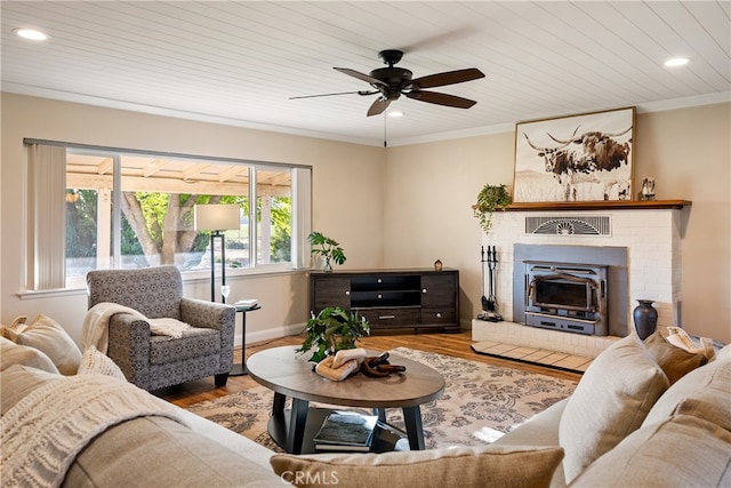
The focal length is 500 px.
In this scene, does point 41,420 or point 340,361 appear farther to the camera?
point 340,361

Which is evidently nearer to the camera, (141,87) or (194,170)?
(141,87)

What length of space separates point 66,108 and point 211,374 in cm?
256

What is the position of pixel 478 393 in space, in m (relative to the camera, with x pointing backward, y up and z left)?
(-3.77, -1.12, -0.84)

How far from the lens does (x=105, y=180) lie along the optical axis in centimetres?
461

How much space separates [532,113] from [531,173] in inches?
25.2

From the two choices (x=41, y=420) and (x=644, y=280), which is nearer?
(x=41, y=420)

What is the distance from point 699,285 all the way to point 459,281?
8.26 feet

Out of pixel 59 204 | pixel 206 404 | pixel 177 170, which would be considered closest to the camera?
pixel 206 404

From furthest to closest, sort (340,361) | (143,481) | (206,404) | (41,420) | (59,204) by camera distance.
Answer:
1. (59,204)
2. (206,404)
3. (340,361)
4. (41,420)
5. (143,481)

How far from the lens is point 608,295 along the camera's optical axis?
16.1ft

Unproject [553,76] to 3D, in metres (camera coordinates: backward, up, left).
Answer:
(-3.88, 1.29, -1.45)

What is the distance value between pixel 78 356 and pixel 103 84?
2.79 metres

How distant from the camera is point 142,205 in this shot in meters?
4.85

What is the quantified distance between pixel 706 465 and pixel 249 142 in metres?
5.21

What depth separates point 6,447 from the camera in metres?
1.03

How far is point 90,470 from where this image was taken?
2.96 ft

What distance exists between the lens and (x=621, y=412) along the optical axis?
1378 mm

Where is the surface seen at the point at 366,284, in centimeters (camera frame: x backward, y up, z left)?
(-609, -48, -1)

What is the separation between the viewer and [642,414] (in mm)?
1362

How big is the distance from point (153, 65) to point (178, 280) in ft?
5.93

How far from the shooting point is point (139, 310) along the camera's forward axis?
4.09 metres

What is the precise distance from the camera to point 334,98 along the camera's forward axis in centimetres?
448
